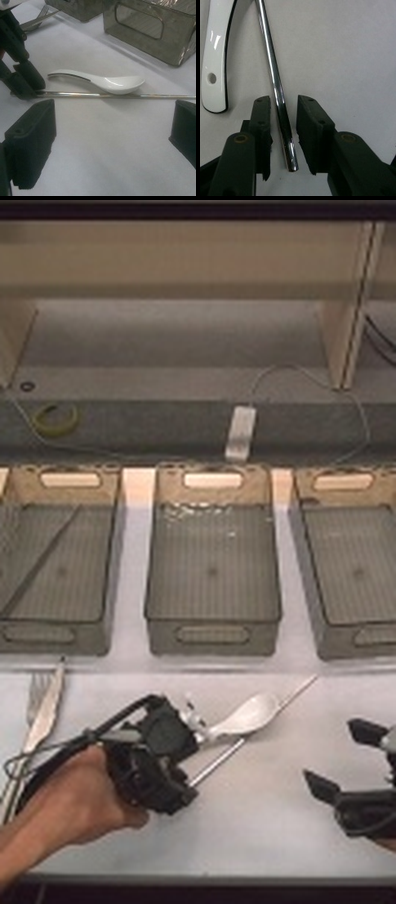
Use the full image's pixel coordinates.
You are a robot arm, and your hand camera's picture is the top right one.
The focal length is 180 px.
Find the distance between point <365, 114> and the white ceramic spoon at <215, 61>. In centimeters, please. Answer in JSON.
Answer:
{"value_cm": 10.4}
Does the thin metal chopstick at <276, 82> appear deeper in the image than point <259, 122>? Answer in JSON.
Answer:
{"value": true}
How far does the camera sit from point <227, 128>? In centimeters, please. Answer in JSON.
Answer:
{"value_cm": 10.4}
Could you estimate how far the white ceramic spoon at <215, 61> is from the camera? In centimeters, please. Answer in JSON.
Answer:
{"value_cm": 10.1}
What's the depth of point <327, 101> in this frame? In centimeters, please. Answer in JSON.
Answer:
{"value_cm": 12.1}
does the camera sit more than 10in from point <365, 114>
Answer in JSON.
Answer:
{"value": false}
